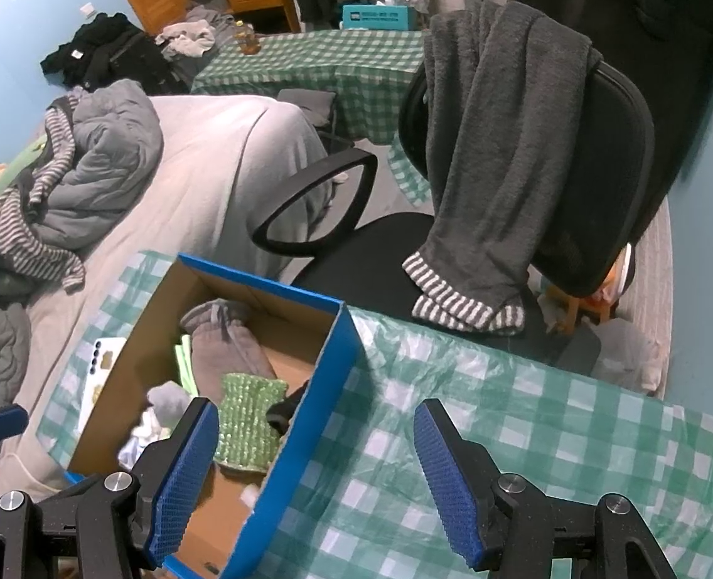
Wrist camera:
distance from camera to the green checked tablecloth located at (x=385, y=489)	36.9cm
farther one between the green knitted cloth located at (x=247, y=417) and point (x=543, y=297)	point (x=543, y=297)
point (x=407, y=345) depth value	44.5cm
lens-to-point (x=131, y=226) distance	101.6cm
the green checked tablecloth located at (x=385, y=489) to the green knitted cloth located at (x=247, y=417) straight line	16.8cm
